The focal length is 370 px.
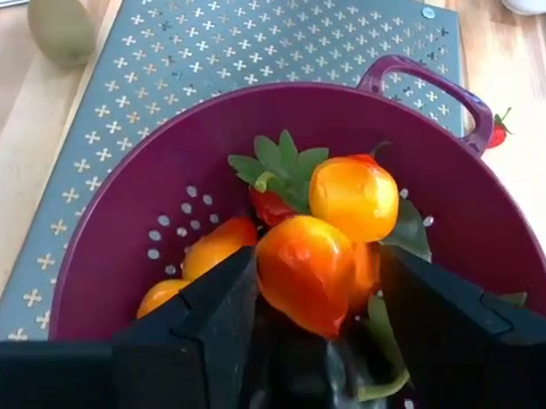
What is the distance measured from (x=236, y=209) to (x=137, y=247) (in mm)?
44

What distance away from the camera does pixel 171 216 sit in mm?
141

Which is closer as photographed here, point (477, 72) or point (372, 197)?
point (372, 197)

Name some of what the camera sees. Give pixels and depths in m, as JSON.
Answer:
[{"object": "orange-red fruit", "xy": [305, 273], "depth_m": 0.101}]

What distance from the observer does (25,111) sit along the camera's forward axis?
1.090 ft

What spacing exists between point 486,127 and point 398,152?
1.25 inches

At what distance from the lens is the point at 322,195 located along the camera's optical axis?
0.12m

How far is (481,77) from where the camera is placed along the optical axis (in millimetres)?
418

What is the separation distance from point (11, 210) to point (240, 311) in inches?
11.65

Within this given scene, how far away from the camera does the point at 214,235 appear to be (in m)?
0.14

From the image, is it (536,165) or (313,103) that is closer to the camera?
(313,103)

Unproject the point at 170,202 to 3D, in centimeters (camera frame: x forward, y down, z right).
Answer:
(13.8, -0.1, -3.7)

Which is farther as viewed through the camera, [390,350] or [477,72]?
[477,72]

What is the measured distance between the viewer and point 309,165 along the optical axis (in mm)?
129

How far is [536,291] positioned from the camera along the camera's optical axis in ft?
0.39

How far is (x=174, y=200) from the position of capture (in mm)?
139

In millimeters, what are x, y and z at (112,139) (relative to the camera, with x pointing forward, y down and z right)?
(191, -33, -81)

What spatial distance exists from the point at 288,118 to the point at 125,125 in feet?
0.33
